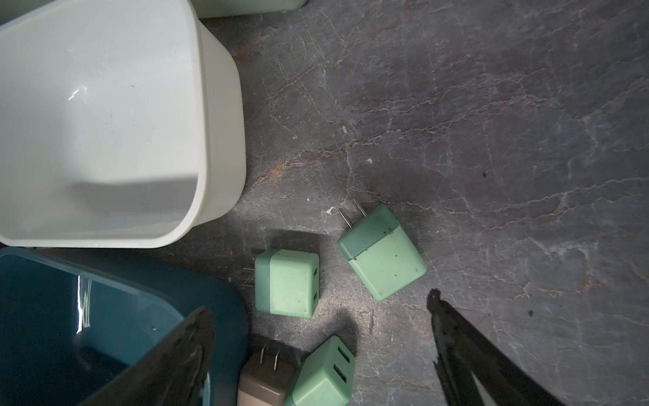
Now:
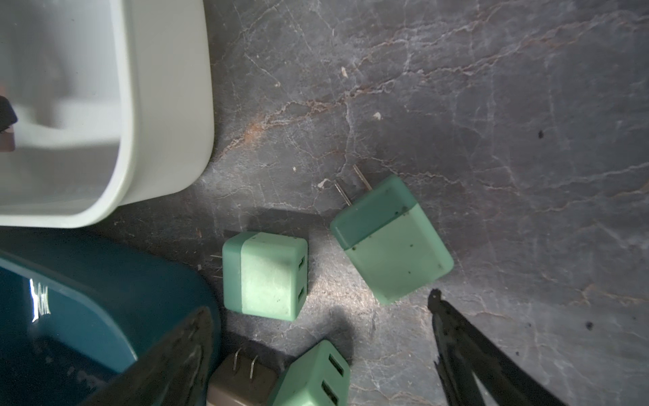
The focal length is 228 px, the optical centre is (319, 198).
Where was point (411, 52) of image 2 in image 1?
[392, 117]
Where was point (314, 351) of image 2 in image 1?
[325, 344]
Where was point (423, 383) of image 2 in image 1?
[413, 367]
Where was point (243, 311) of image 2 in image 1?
[271, 311]
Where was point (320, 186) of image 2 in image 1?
[328, 212]
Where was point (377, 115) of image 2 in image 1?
[369, 160]
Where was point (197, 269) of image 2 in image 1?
[227, 281]
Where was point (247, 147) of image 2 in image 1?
[271, 183]
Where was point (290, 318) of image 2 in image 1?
[308, 315]
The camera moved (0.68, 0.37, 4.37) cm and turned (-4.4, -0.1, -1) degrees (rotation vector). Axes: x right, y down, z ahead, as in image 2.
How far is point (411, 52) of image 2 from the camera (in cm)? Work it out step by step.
In image 1: (392, 117)
Lens distortion: small, but non-square pixels can throw off triangulation
Depth ≈ 11.8 cm
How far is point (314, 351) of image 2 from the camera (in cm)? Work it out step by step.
In image 1: (325, 344)
Lens distortion: small, but non-square pixels can throw off triangulation
Depth ≈ 14.2 cm
